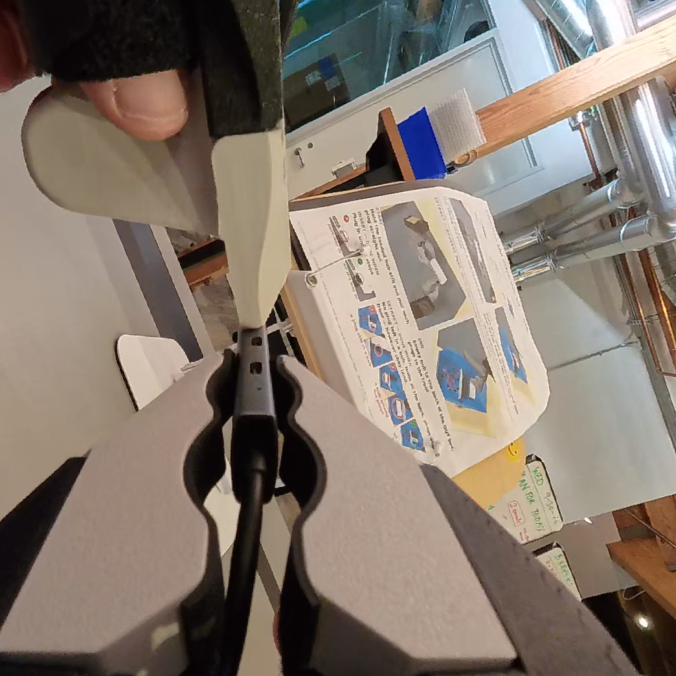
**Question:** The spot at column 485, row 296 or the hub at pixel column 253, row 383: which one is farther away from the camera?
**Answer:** spot at column 485, row 296

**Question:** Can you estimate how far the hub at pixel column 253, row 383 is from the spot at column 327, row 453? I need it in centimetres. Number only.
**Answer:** 2.9

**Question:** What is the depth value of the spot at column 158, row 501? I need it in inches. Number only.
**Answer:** 3.1

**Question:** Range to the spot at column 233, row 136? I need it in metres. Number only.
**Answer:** 0.113

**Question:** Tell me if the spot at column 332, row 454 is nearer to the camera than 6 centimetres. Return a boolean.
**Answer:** False

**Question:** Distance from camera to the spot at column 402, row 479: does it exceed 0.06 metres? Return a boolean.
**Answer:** True

